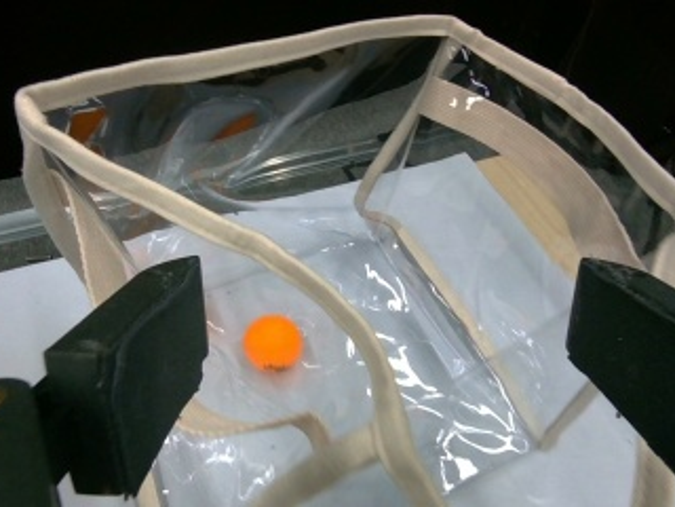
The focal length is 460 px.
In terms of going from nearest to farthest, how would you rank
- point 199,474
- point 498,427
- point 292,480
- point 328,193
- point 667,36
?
point 292,480
point 199,474
point 498,427
point 328,193
point 667,36

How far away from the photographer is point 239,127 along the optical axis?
243mm

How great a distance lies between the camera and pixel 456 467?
0.964 ft

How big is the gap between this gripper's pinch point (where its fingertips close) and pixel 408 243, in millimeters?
283

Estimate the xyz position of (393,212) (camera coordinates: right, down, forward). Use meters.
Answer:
(0.051, -0.038, 0.419)

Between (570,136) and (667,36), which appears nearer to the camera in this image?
(570,136)

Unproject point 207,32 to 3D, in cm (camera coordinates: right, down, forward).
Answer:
(-29.3, -49.9, 103.9)

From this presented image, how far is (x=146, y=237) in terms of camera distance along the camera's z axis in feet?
1.247

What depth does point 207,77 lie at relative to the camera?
19.9 cm

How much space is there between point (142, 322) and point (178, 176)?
190 millimetres

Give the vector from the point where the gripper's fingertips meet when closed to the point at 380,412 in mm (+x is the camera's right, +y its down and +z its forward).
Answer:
(0, 39, 17)

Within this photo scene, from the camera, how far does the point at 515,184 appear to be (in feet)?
1.492

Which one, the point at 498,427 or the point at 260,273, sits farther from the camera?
the point at 260,273

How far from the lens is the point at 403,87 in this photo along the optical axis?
29.3 centimetres

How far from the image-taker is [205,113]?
0.717ft

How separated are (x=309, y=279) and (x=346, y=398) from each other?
0.601 ft

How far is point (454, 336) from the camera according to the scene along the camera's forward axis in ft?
1.145

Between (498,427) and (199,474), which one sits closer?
(199,474)

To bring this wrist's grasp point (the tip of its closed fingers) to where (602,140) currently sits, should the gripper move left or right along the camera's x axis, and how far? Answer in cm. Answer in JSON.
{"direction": "right", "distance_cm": 11.6}

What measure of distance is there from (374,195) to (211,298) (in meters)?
0.150

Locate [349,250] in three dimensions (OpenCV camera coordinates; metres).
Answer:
(0.010, -0.003, 0.391)

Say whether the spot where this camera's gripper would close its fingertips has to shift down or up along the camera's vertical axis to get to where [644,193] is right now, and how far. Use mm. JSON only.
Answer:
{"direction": "up", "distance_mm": 31}

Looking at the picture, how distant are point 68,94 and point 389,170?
8.68 inches

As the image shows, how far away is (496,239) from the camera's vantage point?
1.345ft

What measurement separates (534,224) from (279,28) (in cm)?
86.4

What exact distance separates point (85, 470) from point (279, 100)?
0.210 m

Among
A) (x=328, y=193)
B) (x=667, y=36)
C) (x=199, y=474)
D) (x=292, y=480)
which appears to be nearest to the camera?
(x=292, y=480)
